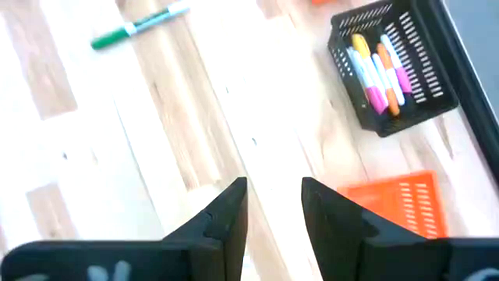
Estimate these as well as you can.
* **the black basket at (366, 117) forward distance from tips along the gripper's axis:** 20.5 centimeters.
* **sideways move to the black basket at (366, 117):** Right 13.2 centimeters.
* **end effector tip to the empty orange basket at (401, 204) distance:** 30.0 centimeters.
